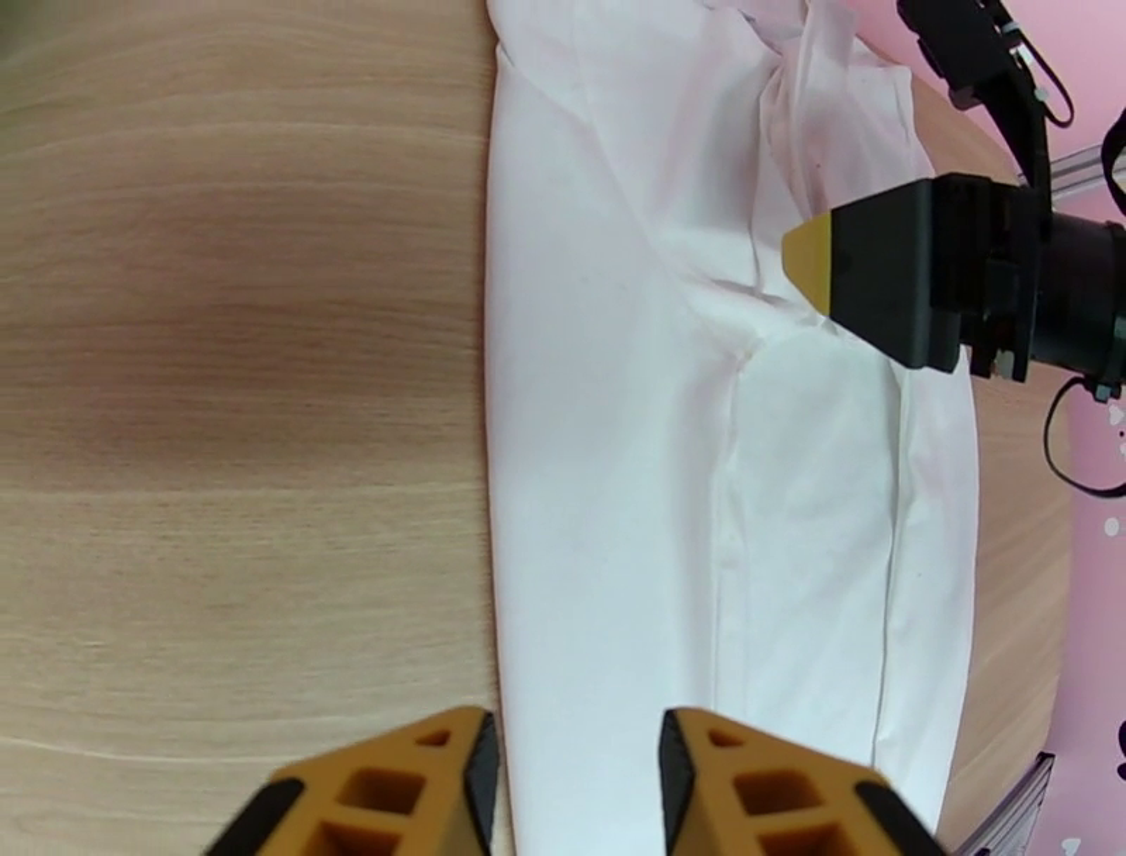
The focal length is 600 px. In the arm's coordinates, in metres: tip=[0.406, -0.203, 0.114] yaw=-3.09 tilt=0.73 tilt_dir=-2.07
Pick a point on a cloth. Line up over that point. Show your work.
Cloth: pixel (732, 500)
Going straight down, the gripper lands at: (440, 624)
Gap right in the picture ≈ 0.118 m
Gap up in the picture ≈ 0.042 m
Picture right, in the arm's axes = (cos(yaw), sin(yaw)) = (cos(-3.09), sin(-3.09)) = (-0.999, -0.052)
Picture up, in the arm's axes = (-sin(yaw), cos(yaw)) = (0.052, -0.999)
Move = gap right · picture right + gap up · picture up = 0.118 · (-0.999, -0.052) + 0.042 · (0.052, -0.999) = (-0.116, -0.048) m
Goal = tip + move = (0.406, -0.203) + (-0.116, -0.048) = (0.290, -0.251) m
Distance to move = √((-0.116)² + (-0.048)²) = 0.126 m
Lined up before moving (within 0.02 m)? 0.126 ≥ 0.02, so no
